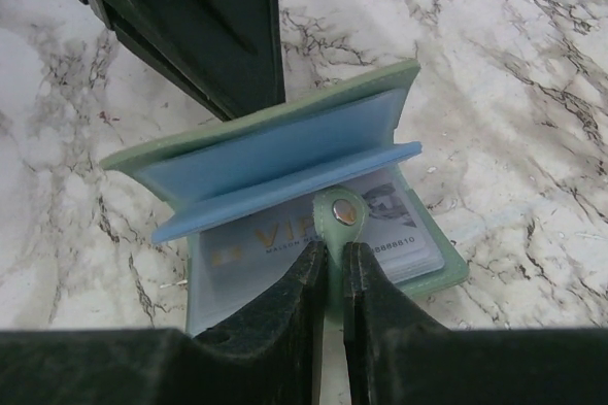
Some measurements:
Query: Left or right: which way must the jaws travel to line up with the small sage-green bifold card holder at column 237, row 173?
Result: left
